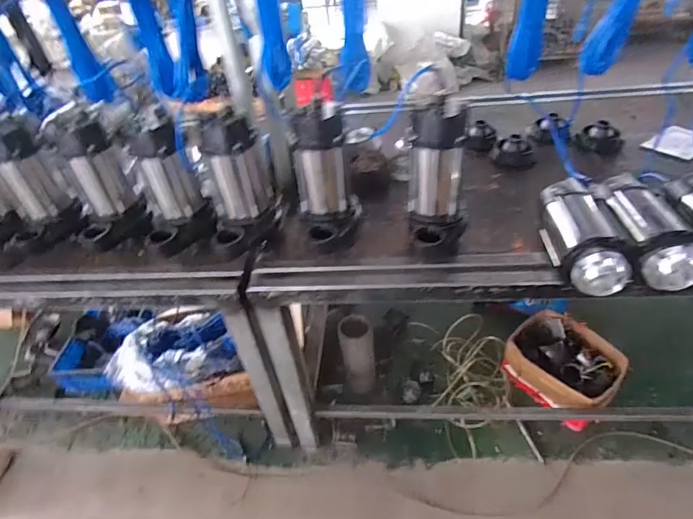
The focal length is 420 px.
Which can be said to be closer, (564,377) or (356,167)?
(356,167)

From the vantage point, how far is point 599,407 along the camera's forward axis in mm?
1439

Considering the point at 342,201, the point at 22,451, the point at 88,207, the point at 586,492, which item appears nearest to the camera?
the point at 342,201

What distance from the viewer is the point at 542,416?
1517 mm

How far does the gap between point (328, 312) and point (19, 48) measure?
1.42m

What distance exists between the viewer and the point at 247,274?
1.03 meters

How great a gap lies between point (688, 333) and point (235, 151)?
200.2 centimetres

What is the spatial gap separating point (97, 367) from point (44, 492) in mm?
473

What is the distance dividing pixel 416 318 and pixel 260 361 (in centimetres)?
86.5

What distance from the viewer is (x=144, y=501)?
1494 mm

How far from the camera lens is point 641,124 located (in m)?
1.51

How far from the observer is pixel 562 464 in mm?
1429

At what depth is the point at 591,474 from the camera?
1371 mm

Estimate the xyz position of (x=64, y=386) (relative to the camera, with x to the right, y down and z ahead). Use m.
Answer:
(-1.174, 0.530, 1.760)

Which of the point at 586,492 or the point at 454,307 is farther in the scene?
the point at 454,307

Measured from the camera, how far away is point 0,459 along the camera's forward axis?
161.4cm

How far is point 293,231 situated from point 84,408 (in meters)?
1.24

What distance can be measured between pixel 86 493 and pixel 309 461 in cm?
89.3

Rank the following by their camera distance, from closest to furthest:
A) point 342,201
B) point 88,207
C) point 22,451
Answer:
point 342,201 < point 88,207 < point 22,451

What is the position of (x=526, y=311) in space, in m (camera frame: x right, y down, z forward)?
(0.794, 0.228, 1.870)

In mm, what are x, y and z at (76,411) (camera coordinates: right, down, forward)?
(-1069, 602, 1672)

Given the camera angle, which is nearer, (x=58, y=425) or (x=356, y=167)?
(x=356, y=167)

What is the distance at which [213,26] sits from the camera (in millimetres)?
1022
